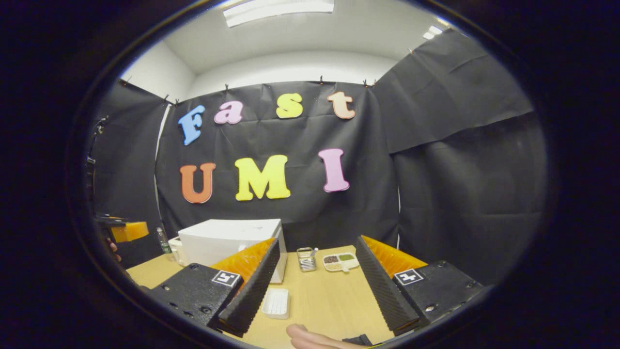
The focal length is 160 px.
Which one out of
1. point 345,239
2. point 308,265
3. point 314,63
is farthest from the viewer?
point 314,63

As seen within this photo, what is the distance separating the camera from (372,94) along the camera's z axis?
1075 mm

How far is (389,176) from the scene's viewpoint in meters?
0.964

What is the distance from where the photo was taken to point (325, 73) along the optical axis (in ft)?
3.887

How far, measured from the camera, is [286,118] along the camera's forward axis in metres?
1.025

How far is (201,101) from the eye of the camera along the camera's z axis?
89.8 centimetres

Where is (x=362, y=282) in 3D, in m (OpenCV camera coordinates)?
(0.194, 0.455, 0.444)

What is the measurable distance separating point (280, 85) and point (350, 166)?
951 millimetres

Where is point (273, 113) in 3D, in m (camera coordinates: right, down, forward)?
(-0.278, -0.537, 1.024)

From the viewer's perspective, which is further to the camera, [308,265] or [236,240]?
[308,265]

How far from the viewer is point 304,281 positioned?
1.659 ft

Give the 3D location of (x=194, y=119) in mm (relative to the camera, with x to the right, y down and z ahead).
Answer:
(-918, -523, 885)

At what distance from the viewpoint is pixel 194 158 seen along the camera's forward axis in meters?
0.871

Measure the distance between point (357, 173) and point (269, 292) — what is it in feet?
2.971

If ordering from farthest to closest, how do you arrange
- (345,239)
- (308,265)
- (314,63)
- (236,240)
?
(314,63)
(345,239)
(308,265)
(236,240)

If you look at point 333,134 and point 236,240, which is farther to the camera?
point 333,134

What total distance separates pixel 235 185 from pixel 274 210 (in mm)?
320

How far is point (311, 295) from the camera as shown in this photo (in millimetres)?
404

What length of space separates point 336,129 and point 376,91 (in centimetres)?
58.3

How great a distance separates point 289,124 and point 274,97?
330mm

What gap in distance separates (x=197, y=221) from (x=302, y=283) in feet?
2.739

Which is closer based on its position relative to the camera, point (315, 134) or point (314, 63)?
point (315, 134)

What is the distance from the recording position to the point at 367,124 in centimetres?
103.9
